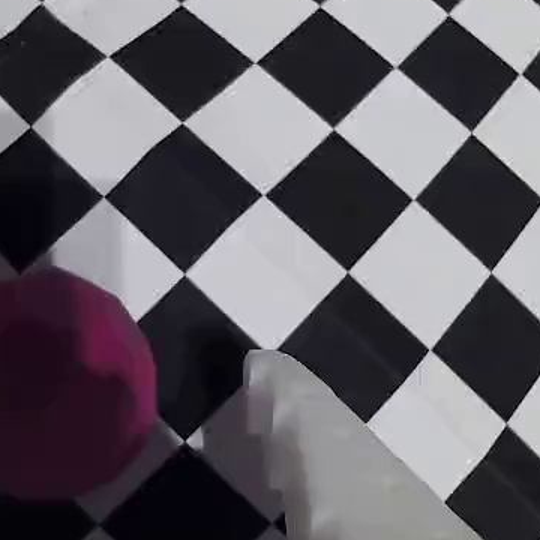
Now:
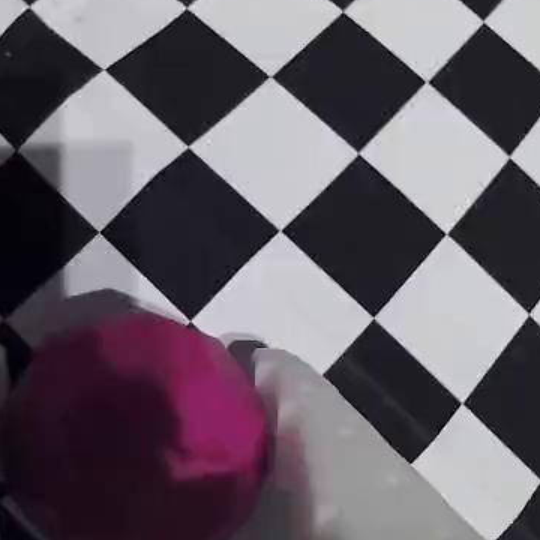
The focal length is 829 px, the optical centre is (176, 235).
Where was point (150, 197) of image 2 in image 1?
[149, 166]
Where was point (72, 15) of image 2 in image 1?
[80, 10]
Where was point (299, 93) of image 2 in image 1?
[280, 77]
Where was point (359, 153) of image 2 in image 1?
[334, 129]
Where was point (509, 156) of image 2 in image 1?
[471, 132]
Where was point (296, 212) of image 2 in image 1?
[277, 179]
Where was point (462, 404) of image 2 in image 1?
[430, 350]
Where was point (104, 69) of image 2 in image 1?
[108, 56]
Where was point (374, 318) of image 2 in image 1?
[348, 272]
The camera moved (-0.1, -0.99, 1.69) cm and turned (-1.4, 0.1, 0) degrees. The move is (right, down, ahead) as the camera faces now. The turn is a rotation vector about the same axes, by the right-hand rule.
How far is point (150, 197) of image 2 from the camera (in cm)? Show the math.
Match in image 1: (149, 166)
Lens distortion: small
With the camera's turn undone = (149, 166) rotated by (1.4, -0.1, 0) degrees = (147, 146)
Shift in y = 146 − 197 = -51 px
Pixels from centre = 146 − 235 = -89 px
Depth = (focal length × move down − pixels from centre × move ahead) / shift = (829 × (-0.99) − (-89) × 1.69) / (-51) = (-820.71 − (-150.41)) / (-51) = -670.3 / (-51) = 13.1 cm
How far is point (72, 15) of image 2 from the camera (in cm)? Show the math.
Match in image 1: (80, 10)
Lens distortion: too large to triangulate
Estimated depth ≈ 14.2 cm
